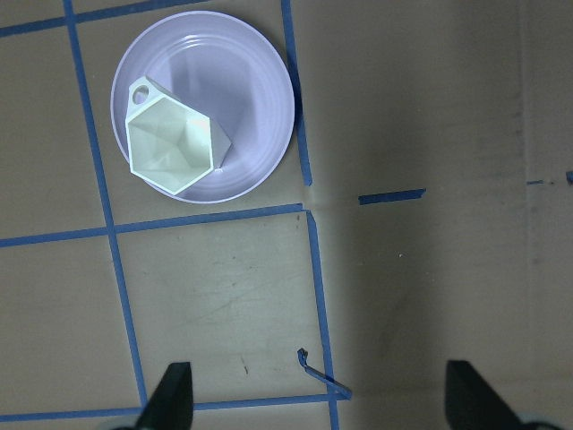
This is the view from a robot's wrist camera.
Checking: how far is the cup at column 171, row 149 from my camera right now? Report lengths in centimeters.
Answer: 44.6 centimeters
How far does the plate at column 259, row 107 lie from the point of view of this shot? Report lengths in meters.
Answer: 0.451 meters
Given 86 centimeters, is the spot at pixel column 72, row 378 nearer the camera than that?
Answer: yes
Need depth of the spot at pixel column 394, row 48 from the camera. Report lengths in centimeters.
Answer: 43.8 centimeters
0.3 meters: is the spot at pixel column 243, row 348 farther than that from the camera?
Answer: yes
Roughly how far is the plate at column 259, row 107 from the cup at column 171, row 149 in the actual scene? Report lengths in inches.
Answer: 4.1 inches
